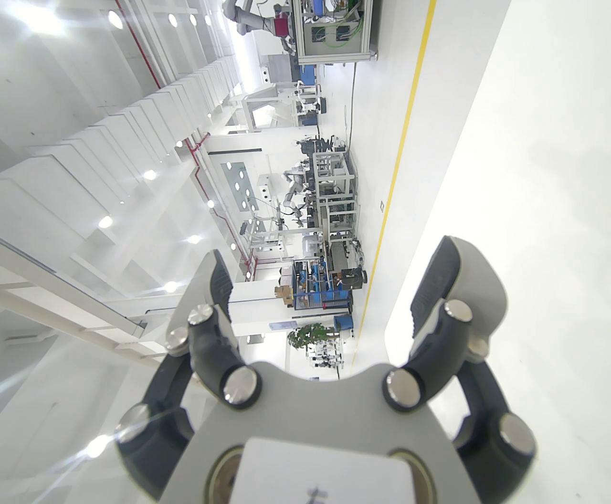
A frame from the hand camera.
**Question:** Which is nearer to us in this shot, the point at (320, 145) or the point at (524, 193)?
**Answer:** That's the point at (524, 193).

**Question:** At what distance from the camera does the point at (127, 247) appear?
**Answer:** Somewhere near 375 cm.

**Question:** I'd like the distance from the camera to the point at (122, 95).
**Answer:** Looks like 342 cm.

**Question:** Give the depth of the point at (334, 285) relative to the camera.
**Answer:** Maybe 557 cm.

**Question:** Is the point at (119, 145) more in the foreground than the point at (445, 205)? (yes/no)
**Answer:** No.

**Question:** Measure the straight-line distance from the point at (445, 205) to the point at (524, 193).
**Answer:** Straight line: 14 cm.

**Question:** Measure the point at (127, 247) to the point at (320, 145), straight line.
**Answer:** Around 425 cm.

